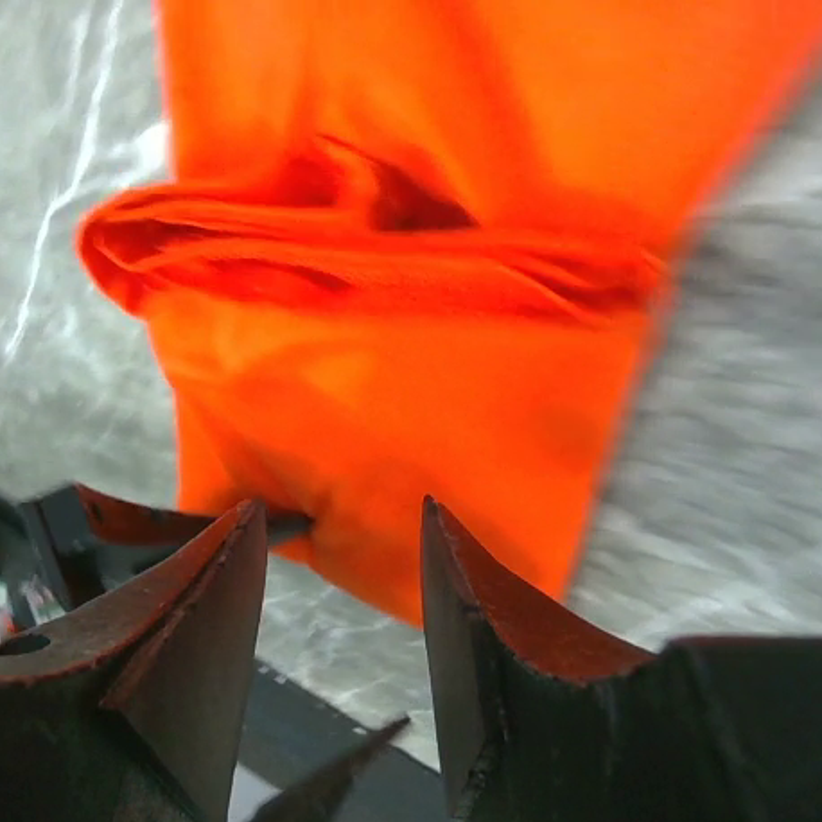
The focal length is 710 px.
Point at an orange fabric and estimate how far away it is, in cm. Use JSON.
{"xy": [397, 282], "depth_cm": 21.8}
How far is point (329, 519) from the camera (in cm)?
28.7
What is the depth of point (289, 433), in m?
0.27
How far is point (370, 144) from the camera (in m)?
0.21
